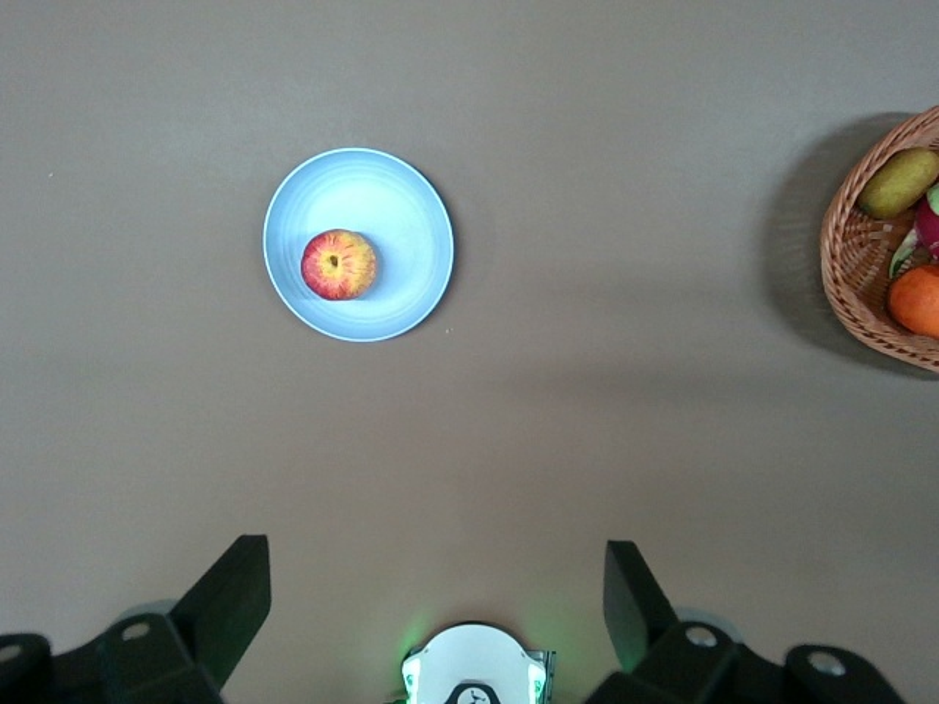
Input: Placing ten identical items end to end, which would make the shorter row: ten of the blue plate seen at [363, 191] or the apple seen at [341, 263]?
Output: The apple
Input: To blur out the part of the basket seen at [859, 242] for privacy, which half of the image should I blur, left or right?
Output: Right
